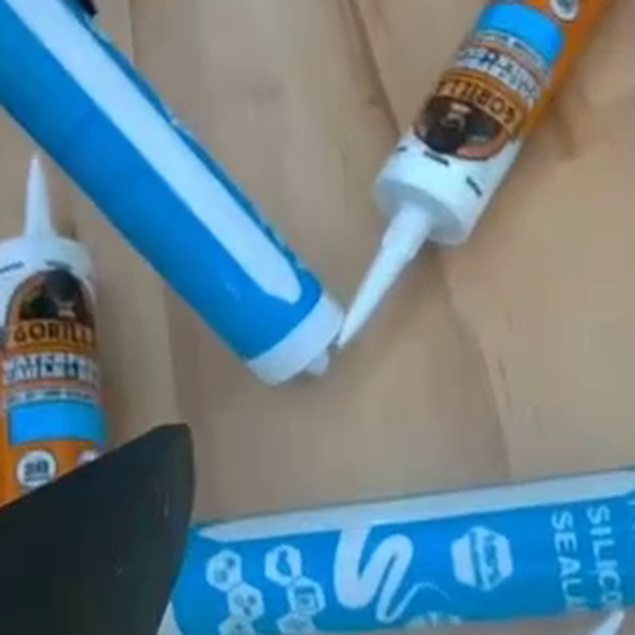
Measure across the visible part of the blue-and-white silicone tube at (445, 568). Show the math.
Real size: about 4.3 cm
Edges: (437, 495), (451, 621)
Size in pixels = sqrt((451 - 437)^2 + (621 - 495)^2) = 127 px
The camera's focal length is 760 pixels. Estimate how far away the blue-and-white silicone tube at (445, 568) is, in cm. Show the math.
Distance = focal length * real size / size in pixels = 760 * 4.3 / 127 = 25.7 cm
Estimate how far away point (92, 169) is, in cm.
27.9
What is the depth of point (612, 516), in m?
0.253
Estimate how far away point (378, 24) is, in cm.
42.4
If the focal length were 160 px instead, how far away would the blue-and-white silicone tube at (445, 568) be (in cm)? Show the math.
Distance = focal length * real size / size in pixels = 160 * 4.3 / 127 = 5.4 cm
